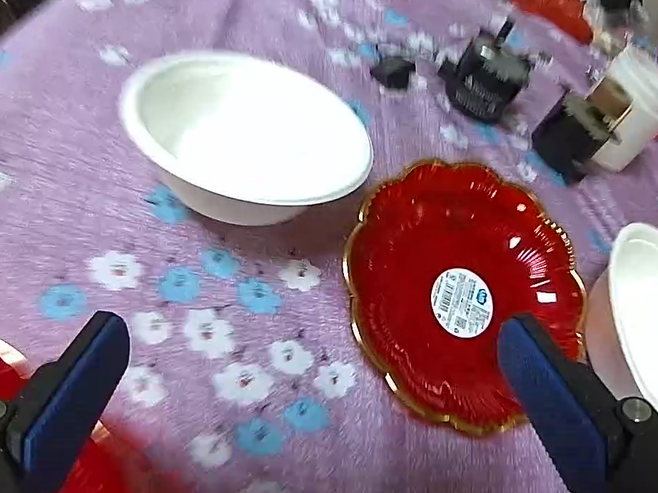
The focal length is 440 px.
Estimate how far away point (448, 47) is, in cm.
40.0
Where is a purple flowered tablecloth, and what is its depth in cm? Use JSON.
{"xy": [202, 291], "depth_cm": 21.4}
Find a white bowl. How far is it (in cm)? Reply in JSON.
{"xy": [245, 134], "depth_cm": 26.6}
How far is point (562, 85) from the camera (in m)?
0.437
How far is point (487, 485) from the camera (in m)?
0.182
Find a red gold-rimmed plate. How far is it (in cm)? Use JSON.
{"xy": [459, 298], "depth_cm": 24.7}
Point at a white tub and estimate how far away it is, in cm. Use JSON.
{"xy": [630, 113], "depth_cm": 32.8}
